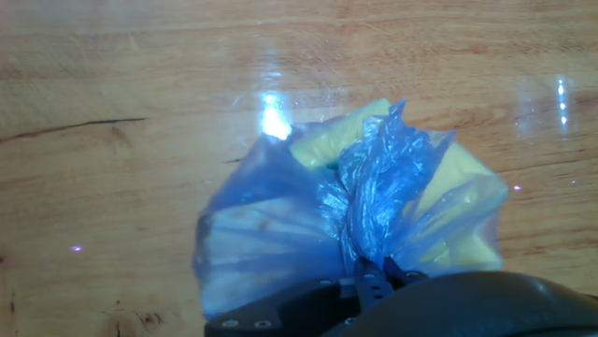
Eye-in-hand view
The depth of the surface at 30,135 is 484 mm.
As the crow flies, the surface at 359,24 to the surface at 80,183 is 373 mm.
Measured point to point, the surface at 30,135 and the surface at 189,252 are 224 mm apart.
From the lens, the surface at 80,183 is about 484 mm away.
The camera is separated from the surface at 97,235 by 482 mm.
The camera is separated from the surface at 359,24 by 508 mm.
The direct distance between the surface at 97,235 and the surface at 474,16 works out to 513 mm.
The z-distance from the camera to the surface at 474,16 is 515 mm.
